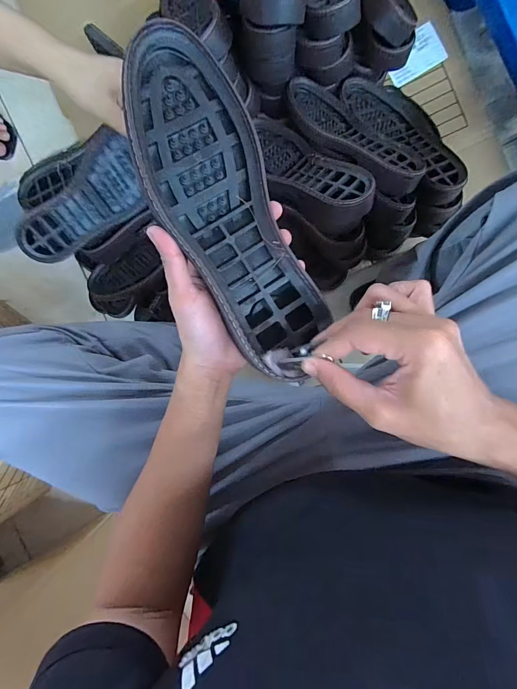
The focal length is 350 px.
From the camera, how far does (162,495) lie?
28.0 cm

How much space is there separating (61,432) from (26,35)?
434 mm

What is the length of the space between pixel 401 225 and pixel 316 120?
0.693 feet

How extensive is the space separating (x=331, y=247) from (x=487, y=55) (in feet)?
1.529

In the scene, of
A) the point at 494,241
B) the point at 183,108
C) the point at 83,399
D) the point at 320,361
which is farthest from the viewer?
the point at 83,399

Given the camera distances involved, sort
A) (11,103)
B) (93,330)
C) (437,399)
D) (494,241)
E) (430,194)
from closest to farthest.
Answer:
1. (437,399)
2. (494,241)
3. (93,330)
4. (430,194)
5. (11,103)

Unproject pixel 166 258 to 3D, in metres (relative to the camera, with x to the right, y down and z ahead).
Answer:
(-0.067, -0.063, 0.256)

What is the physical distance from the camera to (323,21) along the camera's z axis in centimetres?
50.4

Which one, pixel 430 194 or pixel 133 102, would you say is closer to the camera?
pixel 133 102

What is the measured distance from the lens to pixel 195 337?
0.878 ft

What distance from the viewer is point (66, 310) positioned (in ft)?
2.399

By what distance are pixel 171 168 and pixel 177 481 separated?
0.804ft

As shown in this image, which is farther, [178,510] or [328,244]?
[328,244]

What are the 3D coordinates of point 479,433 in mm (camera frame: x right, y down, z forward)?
(127, 51, 202)

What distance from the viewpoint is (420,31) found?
24.99 inches

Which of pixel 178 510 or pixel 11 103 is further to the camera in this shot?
pixel 11 103

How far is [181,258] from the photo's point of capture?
25.9 centimetres

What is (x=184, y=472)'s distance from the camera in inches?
11.33

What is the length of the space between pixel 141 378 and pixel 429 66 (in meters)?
0.746

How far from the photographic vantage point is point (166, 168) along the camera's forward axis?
263 millimetres

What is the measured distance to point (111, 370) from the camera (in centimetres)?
36.8

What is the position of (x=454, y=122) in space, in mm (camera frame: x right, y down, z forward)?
(360, -407, 642)

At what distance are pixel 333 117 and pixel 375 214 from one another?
0.187 metres
